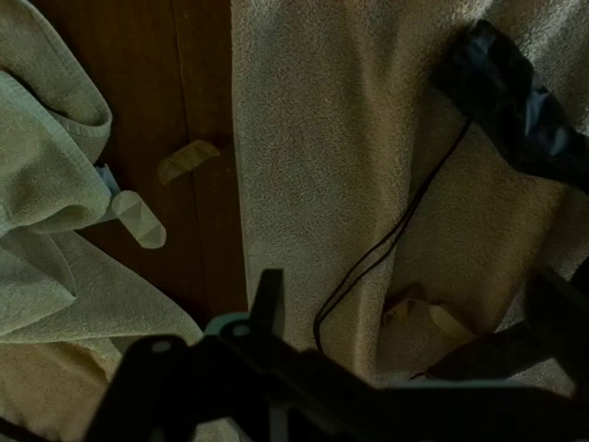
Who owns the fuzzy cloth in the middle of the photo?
The photo doesn't show who owns the cloth, so I can't tell.

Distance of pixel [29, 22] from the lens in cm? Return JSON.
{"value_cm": 44.6}

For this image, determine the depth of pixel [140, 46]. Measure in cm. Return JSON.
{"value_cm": 44.5}

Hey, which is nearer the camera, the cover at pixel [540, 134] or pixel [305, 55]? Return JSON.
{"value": "cover at pixel [540, 134]"}

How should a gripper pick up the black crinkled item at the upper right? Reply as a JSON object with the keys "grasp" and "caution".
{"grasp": "pinch the black body gently and lift it straight up", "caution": "keep the attached thin cord from snagging on the gripper or the cloth"}

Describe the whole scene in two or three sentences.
Towels or similar fuzzy cloths are spread over a dark brown wooden surface in dim light. A black, shiny, crinkled item with a thin dark cord lies on the cloth at the right, and a small pale item with rounded ends sits beside the cloth at the left. Dark parts of what looks like the gripper fill the bottom of the view.

